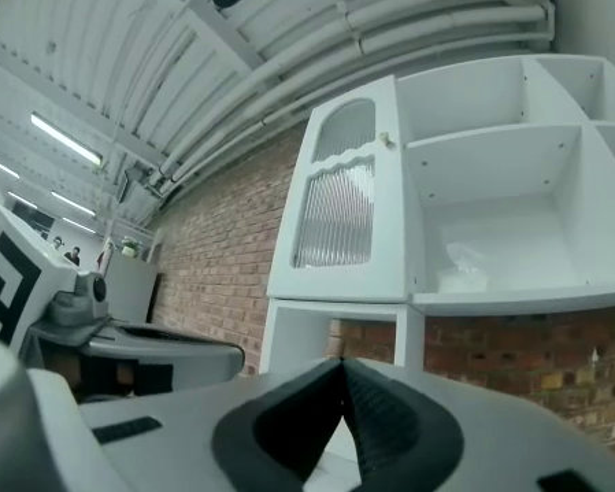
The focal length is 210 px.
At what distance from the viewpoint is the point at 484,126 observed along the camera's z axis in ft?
1.619

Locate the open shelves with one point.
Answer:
[549,199]

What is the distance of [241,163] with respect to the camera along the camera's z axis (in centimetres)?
168.8

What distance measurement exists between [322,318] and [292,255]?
0.225m

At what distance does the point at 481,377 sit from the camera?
0.335 metres

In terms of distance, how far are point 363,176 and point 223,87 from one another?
1841 mm

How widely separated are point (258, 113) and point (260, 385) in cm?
162.5

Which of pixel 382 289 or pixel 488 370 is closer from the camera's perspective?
pixel 382 289

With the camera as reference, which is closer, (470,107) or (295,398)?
(295,398)

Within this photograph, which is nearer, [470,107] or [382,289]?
[382,289]

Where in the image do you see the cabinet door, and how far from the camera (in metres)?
(341, 207), 0.414 metres

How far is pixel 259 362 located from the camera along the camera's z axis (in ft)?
2.586

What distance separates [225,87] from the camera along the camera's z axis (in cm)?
151.8

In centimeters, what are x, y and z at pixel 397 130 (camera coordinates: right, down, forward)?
(18.6, -25.2, 38.9)

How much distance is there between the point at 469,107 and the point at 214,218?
5.378 ft

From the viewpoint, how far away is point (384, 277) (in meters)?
0.294

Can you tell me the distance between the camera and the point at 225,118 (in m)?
1.760

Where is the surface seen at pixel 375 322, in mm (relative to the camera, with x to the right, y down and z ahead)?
(200, 230, 567)

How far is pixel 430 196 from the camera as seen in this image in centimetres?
48.5
